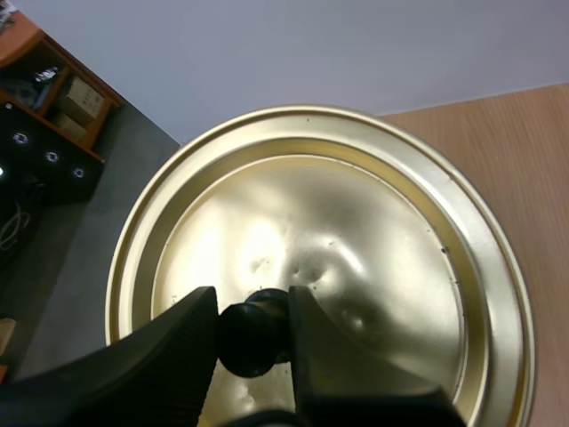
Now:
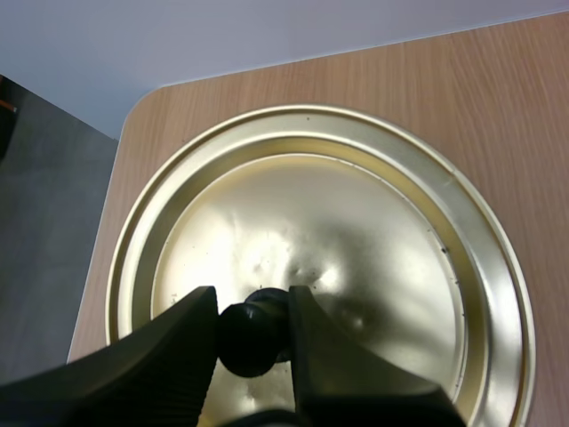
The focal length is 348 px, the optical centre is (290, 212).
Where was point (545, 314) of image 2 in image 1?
[533, 273]
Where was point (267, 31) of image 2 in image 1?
[343, 101]
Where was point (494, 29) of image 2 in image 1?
[496, 99]
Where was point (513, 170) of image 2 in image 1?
[510, 186]
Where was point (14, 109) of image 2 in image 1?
[103, 160]
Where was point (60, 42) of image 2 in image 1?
[207, 109]
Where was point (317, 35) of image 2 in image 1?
[377, 103]
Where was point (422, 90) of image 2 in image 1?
[449, 137]
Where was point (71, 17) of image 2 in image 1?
[221, 95]
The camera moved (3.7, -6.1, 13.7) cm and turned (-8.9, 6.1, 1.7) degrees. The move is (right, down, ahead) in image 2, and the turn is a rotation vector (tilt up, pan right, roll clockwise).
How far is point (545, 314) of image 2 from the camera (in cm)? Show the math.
In image 1: (533, 273)
Lens distortion: small
With the camera's turn undone = (533, 273) rotated by (8.9, -6.1, -1.7) degrees = (480, 210)
Parallax in y = 210 − 314 = -104 px
Pixels from centre = 210 − 212 = -2 px
Depth = (focal length × move down − pixels from centre × move ahead) ÷ parallax = (348 × (-6.1) − (-2) × 13.7) ÷ (-104) = (-2122.8 − (-27.4)) ÷ (-104) = -2095.4 ÷ (-104) = 20.1 cm
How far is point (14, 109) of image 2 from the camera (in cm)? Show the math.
In image 1: (103, 160)
Lens distortion: small
With the camera's turn undone = (103, 160) rotated by (8.9, -6.1, -1.7) degrees = (41, 104)
Parallax in x = 41 − 14 = 27 px
Pixels from centre = 41 − 290 = -249 px
Depth = (focal length × move right − pixels from centre × move ahead) ÷ parallax = (348 × 3.7 − (-249) × 13.7) ÷ 27 = (1287.6 − (-3411.3)) ÷ 27 = 4698.9 ÷ 27 = 174.0 cm
